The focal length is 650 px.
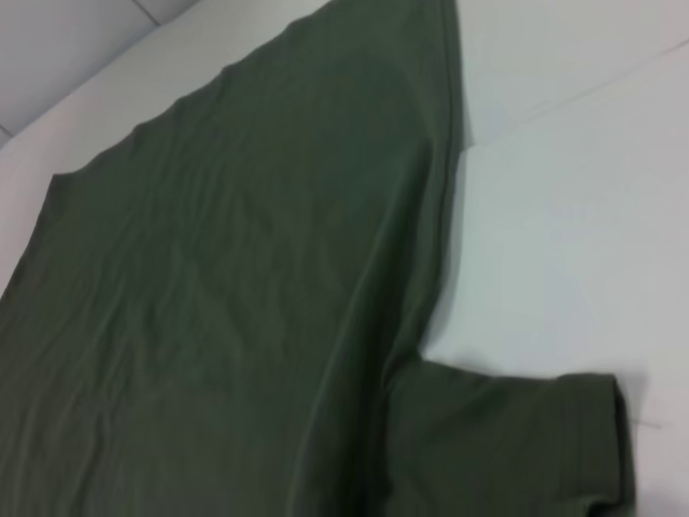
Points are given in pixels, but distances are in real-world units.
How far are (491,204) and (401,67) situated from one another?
0.172 meters

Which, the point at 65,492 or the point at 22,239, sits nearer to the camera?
the point at 65,492

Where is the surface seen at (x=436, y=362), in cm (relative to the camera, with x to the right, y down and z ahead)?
(3.6, 4.3, 27.7)

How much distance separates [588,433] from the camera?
8.67 inches

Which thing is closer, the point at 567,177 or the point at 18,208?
the point at 567,177

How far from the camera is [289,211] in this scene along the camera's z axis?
42.7 centimetres

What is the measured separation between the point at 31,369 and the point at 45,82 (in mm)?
658

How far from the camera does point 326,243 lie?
14.84 inches

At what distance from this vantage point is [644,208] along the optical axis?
0.264 m

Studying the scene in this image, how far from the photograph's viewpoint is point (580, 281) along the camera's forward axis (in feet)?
0.855

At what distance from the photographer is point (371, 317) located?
1.011 ft

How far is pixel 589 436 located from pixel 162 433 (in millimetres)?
239

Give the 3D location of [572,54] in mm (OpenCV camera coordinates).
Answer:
(117, -110, 349)

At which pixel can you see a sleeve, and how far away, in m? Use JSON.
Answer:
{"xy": [506, 442], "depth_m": 0.232}

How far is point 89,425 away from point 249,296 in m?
0.135

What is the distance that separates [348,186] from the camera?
401 mm

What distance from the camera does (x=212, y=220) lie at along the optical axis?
486 mm

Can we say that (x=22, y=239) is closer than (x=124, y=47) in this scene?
Yes
